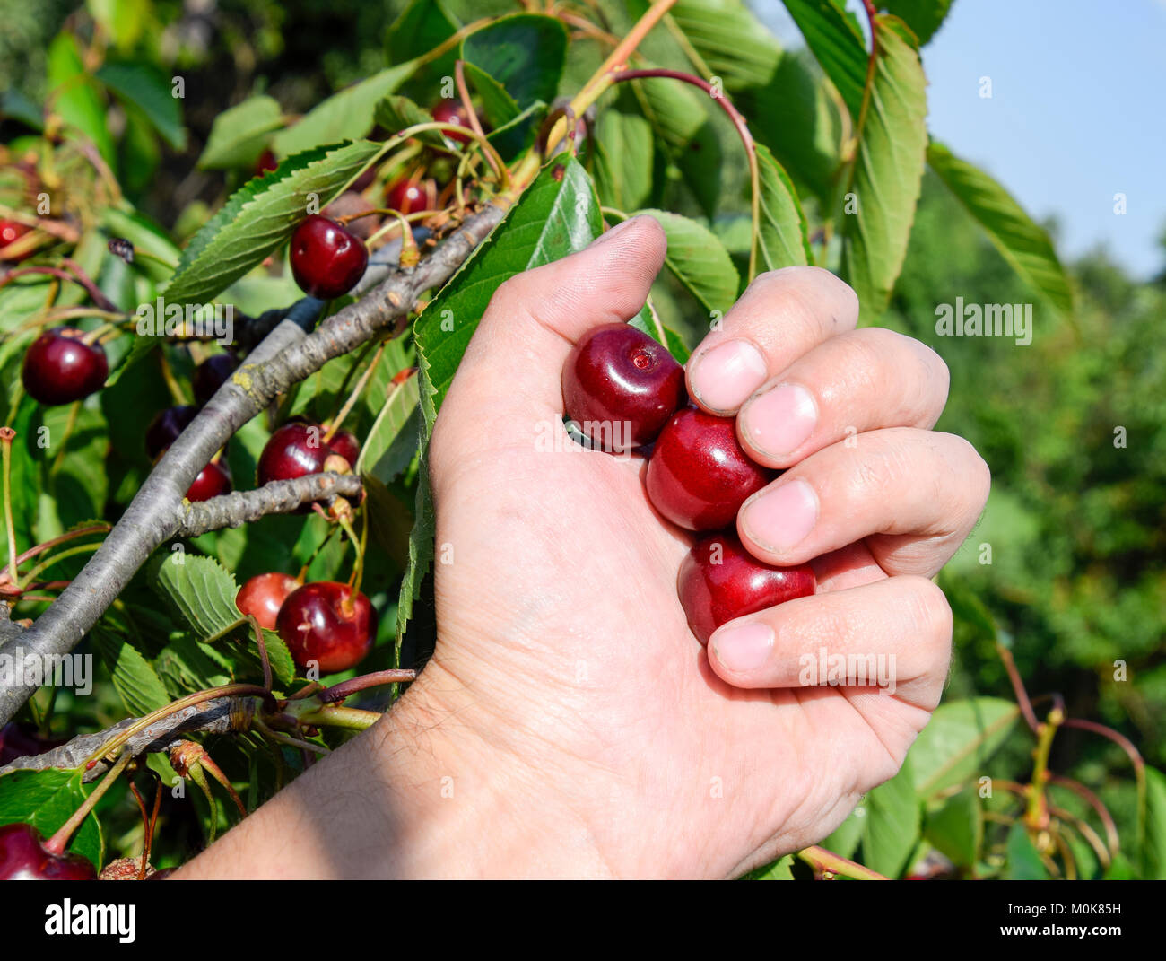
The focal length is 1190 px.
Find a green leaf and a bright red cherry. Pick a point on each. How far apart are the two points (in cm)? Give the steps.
Green leaf: pixel (465, 304), depth: about 20.3 cm
Bright red cherry: pixel (734, 583), depth: about 18.4 cm
Offset in the image plane: about 6.3 cm
Depth offset = 20.3 - 18.4 = 1.9 cm
Total distance = sqrt(offset in the image plane^2 + depth offset^2) = sqrt(6.3^2 + 1.9^2) = 6.6 cm
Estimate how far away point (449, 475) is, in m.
0.187
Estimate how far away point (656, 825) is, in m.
0.180
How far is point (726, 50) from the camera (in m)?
0.278
